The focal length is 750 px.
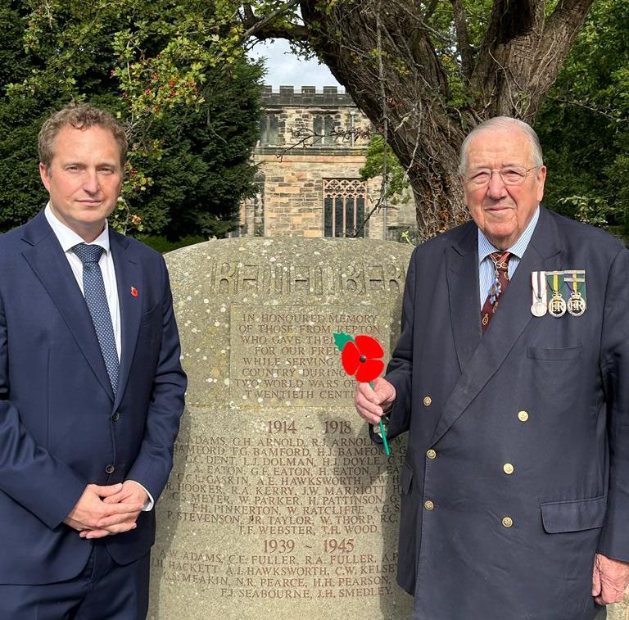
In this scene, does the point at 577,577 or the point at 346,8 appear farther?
the point at 346,8

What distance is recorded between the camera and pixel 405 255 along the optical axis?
11.8 feet

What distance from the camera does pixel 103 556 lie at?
7.57 feet

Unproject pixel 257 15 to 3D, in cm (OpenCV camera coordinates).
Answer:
(-47, -245, 622)

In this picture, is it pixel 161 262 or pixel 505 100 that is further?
pixel 505 100

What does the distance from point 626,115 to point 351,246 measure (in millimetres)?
10191

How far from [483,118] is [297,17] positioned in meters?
1.70

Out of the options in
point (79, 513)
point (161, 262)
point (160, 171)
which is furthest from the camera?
point (160, 171)

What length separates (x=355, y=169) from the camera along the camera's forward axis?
33.0 metres

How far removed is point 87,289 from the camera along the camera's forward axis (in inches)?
92.4

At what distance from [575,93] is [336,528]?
36.9 feet

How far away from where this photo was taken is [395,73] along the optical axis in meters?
5.69

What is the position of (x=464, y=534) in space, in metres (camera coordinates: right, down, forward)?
(0.47, 0.70, 2.34)

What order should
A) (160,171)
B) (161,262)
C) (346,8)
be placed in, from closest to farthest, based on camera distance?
(161,262) < (346,8) < (160,171)

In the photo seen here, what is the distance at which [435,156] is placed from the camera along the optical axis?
583 cm

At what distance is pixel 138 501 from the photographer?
233 centimetres

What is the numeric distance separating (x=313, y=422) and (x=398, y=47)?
357 centimetres

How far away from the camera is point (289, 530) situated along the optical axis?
3.28 meters

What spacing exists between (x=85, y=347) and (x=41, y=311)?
0.17m

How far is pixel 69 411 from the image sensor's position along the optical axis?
2238mm

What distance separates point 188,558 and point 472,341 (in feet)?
5.69

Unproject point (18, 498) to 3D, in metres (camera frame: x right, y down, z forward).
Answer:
(-0.86, 0.54, 2.15)

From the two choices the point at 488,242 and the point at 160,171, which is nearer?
the point at 488,242
